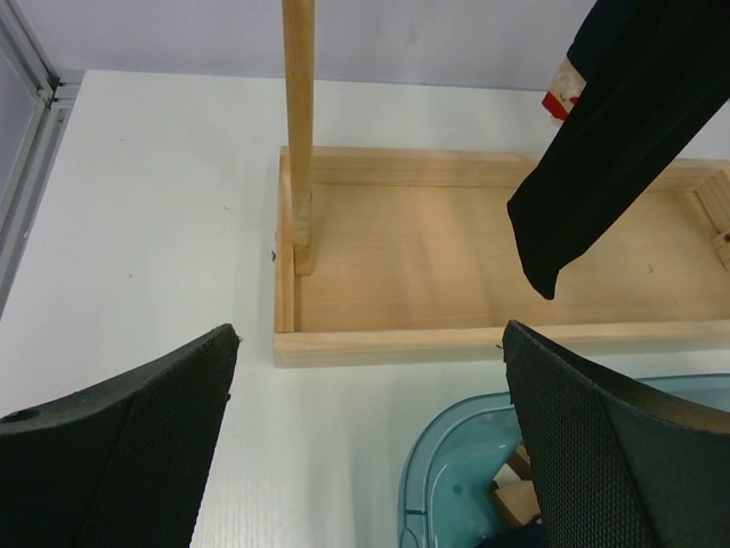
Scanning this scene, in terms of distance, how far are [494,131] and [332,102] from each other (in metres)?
0.229

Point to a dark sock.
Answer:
[616,148]

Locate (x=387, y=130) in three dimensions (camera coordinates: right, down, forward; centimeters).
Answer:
(2.1, -19.4, 59.9)

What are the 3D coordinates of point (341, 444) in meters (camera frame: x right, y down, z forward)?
(-0.027, 0.150, 0.397)

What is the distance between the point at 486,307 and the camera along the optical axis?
0.478 m

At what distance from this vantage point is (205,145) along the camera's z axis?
546 mm

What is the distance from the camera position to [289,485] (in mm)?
375

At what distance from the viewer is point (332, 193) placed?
52.7cm

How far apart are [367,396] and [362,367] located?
29 mm

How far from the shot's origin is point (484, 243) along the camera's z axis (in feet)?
1.700

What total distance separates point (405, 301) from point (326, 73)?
0.376 metres

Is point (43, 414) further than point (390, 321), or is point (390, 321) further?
point (390, 321)

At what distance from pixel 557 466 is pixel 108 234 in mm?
496

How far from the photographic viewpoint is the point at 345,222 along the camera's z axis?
50.9 centimetres

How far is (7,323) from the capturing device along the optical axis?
413 mm

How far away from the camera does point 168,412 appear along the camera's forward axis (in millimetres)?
101

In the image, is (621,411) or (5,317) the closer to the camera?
(621,411)

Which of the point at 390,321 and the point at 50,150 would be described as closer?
the point at 390,321
